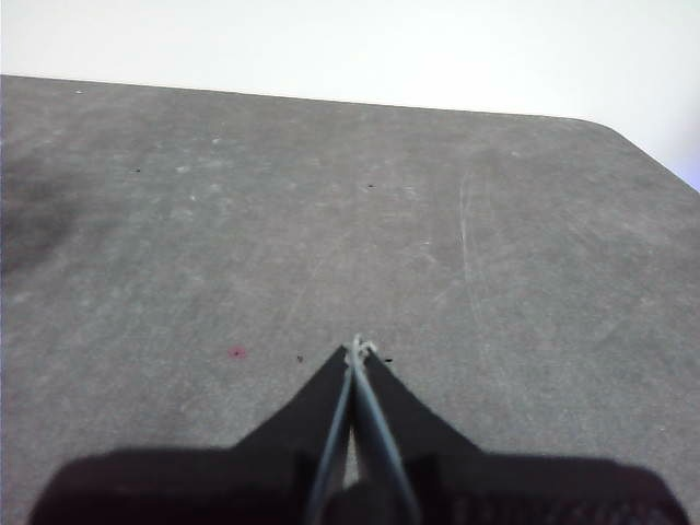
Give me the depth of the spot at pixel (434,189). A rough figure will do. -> Around 51 centimetres
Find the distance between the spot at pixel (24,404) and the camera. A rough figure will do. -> Around 25 centimetres
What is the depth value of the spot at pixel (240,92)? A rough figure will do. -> Around 72 centimetres
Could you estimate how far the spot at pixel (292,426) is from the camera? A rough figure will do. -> Around 9 centimetres
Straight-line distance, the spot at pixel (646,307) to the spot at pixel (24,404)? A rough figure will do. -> Around 40 centimetres
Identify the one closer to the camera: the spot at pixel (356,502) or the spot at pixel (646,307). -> The spot at pixel (356,502)
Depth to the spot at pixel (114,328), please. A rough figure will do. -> Around 30 centimetres
